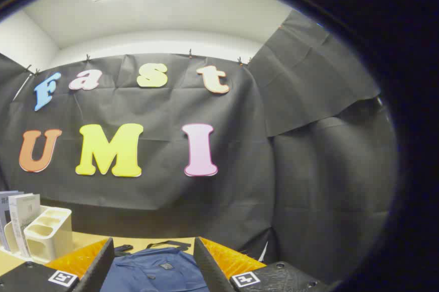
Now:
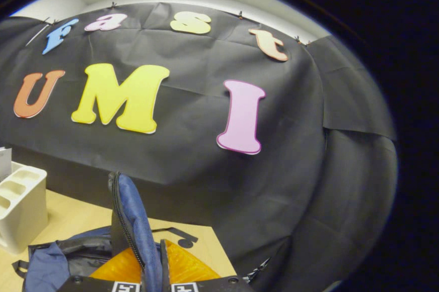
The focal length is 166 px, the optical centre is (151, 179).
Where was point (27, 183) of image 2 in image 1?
[59, 217]
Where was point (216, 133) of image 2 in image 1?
[183, 166]
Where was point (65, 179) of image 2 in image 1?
[77, 218]
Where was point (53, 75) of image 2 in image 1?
[51, 134]
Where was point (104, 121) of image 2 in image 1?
[102, 172]
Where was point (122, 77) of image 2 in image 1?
[109, 135]
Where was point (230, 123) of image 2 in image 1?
[191, 158]
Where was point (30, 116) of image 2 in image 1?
[38, 170]
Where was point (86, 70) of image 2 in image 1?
[80, 131]
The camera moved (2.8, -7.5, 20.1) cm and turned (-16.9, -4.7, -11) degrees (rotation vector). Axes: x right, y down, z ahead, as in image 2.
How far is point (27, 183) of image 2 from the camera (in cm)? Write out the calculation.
In image 1: (59, 217)
Lens distortion: too large to triangulate
Depth by eye ~ 34.5 cm
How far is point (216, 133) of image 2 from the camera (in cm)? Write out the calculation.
In image 1: (183, 166)
Lens distortion: too large to triangulate
Depth by eye ~ 47.9 cm
